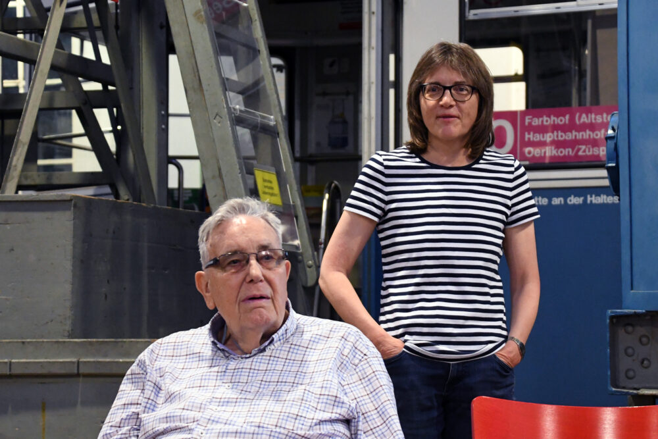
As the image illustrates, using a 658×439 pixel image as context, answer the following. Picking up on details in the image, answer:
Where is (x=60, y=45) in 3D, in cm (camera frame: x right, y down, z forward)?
(-185, -120, 686)

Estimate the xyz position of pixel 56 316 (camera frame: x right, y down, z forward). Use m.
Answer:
(-1.06, 0.38, 3.89)

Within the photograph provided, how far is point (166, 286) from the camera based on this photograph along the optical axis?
477 centimetres

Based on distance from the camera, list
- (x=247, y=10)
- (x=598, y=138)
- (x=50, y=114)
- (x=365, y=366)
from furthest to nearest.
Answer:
(x=50, y=114), (x=247, y=10), (x=598, y=138), (x=365, y=366)

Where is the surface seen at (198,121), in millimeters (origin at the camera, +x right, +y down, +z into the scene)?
(-654, -491, 4996)

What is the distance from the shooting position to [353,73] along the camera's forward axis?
857 cm

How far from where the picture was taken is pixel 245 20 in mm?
5539

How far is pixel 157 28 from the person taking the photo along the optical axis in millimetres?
6305

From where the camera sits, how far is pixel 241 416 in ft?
7.99

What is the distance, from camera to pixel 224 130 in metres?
4.90

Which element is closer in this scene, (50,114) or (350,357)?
(350,357)

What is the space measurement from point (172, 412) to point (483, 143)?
3.67ft

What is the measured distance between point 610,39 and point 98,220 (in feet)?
7.90

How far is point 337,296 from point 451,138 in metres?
0.54

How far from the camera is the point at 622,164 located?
298 centimetres

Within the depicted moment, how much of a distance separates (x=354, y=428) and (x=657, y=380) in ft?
3.31

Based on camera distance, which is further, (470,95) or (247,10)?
(247,10)

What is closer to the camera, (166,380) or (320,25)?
(166,380)

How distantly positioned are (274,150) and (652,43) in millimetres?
2802

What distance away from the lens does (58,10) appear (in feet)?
17.2

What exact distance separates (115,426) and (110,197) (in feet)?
15.9

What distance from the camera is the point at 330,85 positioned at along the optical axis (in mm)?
8625

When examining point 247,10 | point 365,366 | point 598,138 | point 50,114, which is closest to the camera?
point 365,366
